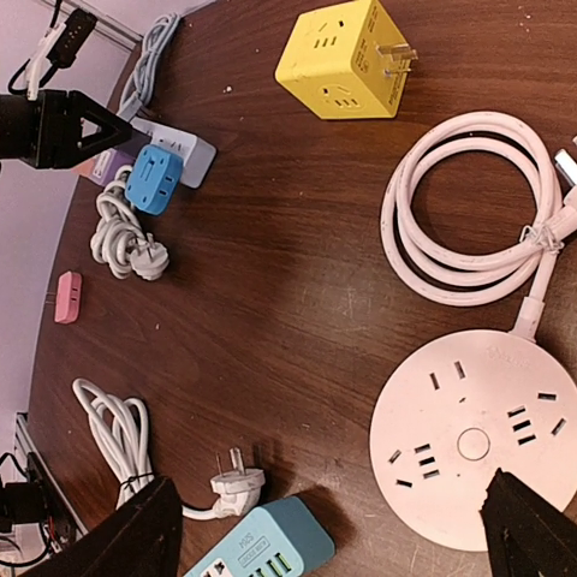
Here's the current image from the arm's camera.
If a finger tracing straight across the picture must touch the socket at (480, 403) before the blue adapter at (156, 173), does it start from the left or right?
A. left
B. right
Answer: B. right
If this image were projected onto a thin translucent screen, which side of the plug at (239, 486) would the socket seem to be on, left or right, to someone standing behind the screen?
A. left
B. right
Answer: A. left
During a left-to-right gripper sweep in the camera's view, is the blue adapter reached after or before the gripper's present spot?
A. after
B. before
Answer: B. before
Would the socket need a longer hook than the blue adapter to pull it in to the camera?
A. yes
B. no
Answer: B. no
